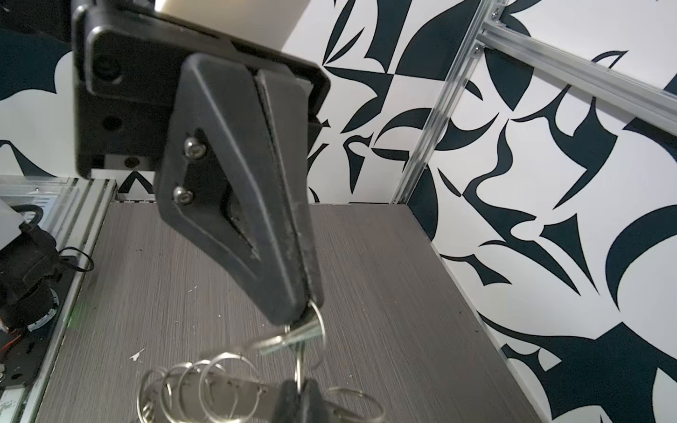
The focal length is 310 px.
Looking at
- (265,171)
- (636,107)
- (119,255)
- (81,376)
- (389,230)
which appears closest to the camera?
(265,171)

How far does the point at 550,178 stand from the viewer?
0.576 meters

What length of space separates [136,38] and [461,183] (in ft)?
2.435

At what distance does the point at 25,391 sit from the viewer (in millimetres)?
345

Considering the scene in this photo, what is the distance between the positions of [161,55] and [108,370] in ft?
1.542

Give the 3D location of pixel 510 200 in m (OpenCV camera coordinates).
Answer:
(0.320, -0.018, 0.640)

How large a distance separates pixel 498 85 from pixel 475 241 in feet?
0.982

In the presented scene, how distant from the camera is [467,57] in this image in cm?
70.9

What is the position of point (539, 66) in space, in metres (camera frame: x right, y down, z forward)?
(0.323, -0.222, 0.562)

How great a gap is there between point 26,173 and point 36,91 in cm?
18.4

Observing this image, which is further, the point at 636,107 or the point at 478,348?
the point at 478,348

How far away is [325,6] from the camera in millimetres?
578

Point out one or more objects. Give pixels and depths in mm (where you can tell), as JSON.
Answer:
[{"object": "bench", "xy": [380, 272], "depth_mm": 667}, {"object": "keyring", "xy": [230, 393]}]

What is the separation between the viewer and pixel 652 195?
462 millimetres

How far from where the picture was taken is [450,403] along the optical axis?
507mm

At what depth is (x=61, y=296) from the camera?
43.3 cm

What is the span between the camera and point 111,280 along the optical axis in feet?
1.585

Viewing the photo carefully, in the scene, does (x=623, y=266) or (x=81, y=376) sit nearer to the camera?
(x=81, y=376)
